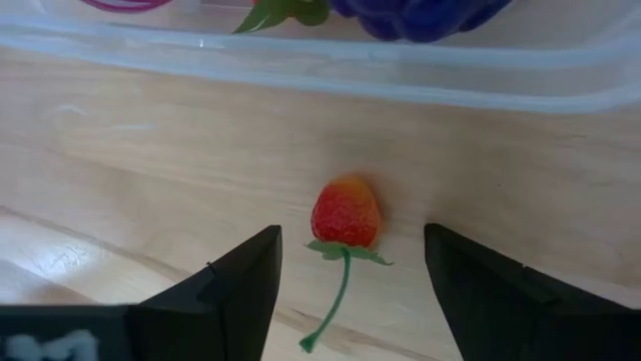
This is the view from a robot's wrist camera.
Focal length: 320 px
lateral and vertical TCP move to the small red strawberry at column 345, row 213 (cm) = left 0.3, then up 1.2
